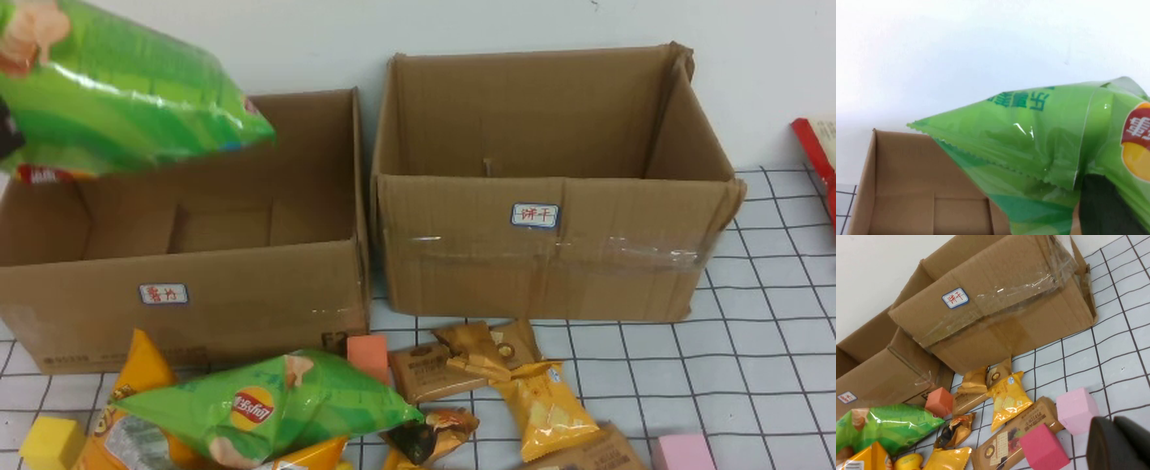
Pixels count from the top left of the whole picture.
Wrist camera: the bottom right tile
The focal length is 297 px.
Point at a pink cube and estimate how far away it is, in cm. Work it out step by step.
Location: (1076, 411)
Endpoints: (1076, 389), (1085, 432)
Apparent span = √((1085 − 1076)² + (432 − 389)²) = 44 px
Actual span ≈ 5.0 cm
Depth = focal length × actual span / apparent span = 297 × 5.0 / 44 = 33.8 cm
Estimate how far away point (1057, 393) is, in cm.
41.0
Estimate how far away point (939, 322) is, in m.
0.472
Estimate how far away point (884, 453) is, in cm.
43.8
